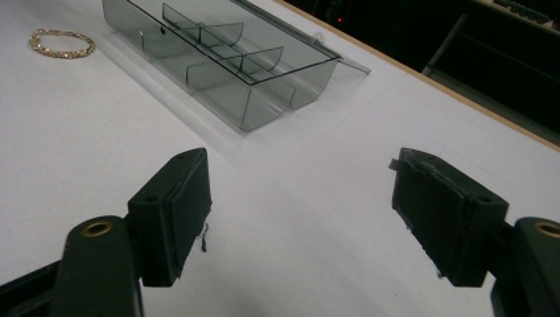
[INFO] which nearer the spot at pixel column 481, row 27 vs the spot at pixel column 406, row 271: The spot at pixel column 406, row 271.
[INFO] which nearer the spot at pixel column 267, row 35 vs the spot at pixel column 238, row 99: The spot at pixel column 238, row 99.
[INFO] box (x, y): column 264, row 99
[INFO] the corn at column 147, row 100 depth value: Not found.
